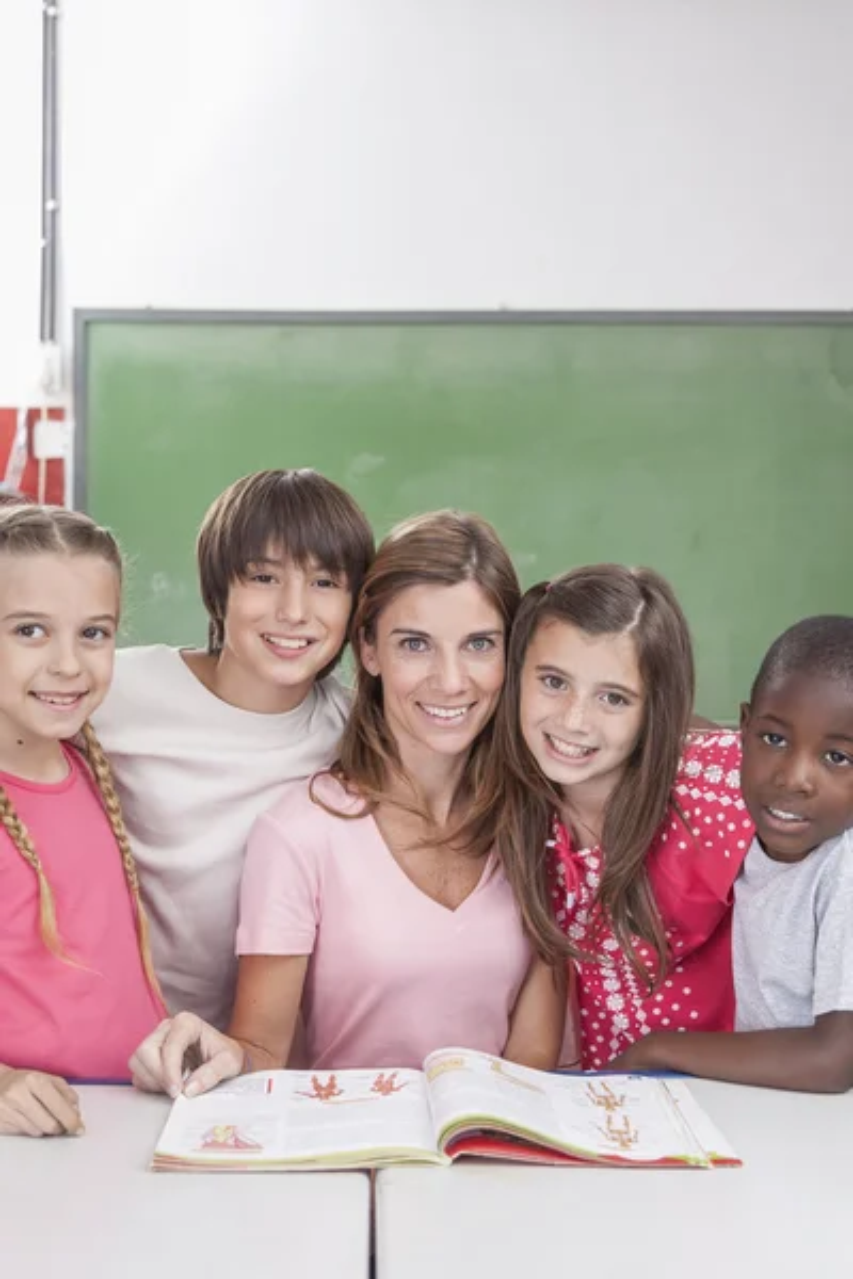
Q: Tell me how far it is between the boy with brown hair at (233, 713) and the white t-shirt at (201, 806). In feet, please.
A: 0.3
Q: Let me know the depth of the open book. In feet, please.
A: 5.1
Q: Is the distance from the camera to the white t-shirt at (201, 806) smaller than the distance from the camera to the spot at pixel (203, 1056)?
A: Nope
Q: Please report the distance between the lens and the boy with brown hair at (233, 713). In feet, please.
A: 6.7
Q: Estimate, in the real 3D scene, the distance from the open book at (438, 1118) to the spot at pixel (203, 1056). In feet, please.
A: 0.7
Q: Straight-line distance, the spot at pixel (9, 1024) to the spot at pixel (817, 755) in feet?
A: 2.3
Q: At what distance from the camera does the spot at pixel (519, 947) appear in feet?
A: 6.4
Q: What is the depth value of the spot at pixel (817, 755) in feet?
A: 5.7
